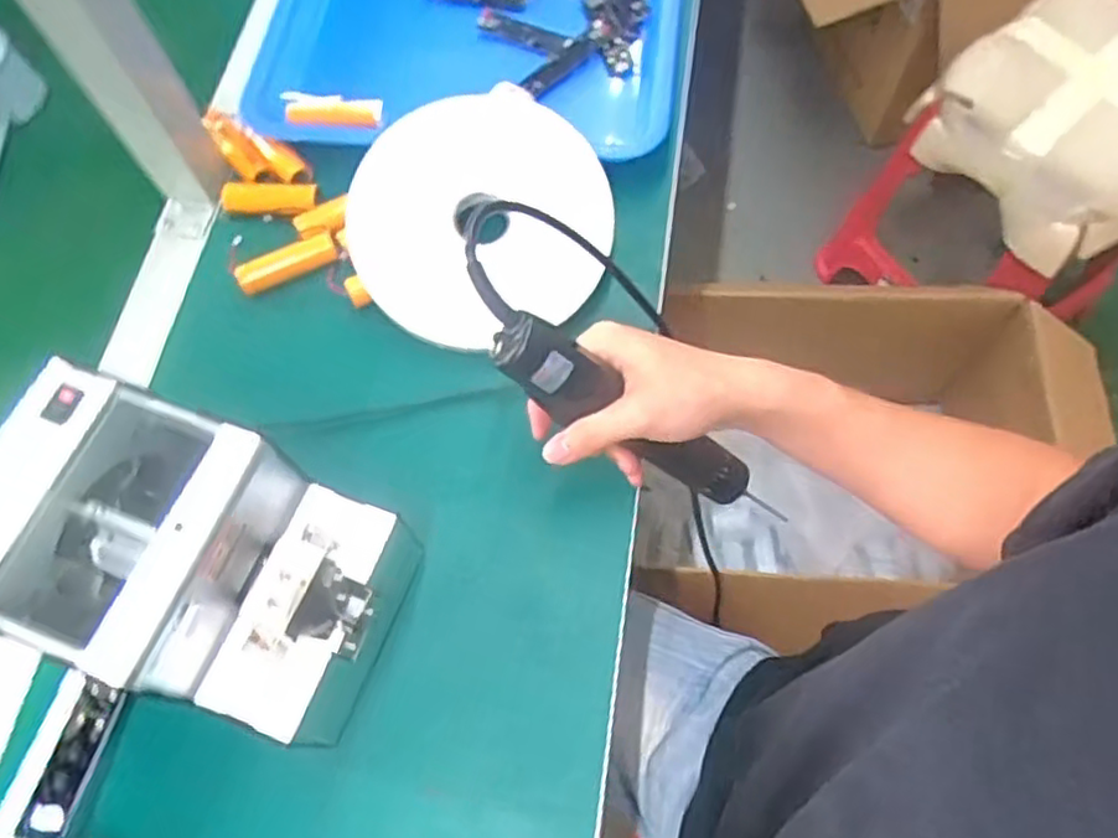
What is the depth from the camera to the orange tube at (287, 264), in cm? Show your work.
Opposite edges: (237, 285), (338, 243)
True span parallel to the image plane ~ 7.9 cm
Span in pixels = sqrt((338 - 237)**2 + (285 - 243)**2) = 109 px
Focal length ~ 800 px
Distance = focal length * true span / span in pixels = 800 * 7.9 / 109 = 58.0 cm
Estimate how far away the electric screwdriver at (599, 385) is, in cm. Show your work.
Opposite edges: (512, 325), (784, 521)
True span parallel to the image plane ~ 20.6 cm
Span in pixels = sqrt((784 - 512)**2 + (521 - 325)**2) = 335 px
Distance = focal length * true span / span in pixels = 800 * 20.6 / 335 = 49.2 cm
